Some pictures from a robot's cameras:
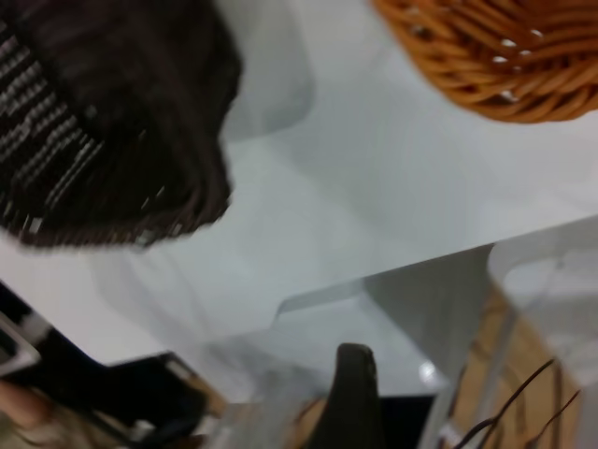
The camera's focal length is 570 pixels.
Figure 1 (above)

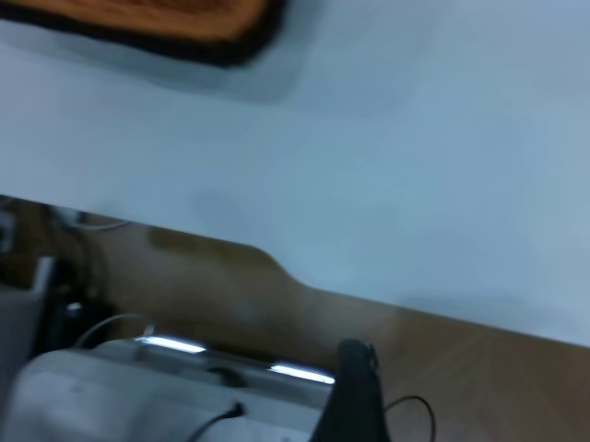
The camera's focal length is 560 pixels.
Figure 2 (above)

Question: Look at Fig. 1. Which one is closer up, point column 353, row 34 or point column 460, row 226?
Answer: Point column 353, row 34.

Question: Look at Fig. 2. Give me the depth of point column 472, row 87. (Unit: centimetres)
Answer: 47.1 cm.

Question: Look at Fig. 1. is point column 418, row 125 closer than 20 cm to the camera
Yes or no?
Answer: No.

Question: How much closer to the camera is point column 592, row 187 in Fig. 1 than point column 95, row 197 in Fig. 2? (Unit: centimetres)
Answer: 23.4 cm.

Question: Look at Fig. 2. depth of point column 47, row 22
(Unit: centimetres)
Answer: 43.4 cm.

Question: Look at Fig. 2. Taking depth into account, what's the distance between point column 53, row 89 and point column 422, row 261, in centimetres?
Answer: 37.2 cm.

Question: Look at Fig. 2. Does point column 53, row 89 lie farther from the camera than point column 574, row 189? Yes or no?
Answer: Yes.

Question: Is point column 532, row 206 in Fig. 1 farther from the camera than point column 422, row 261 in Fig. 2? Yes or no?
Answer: No.

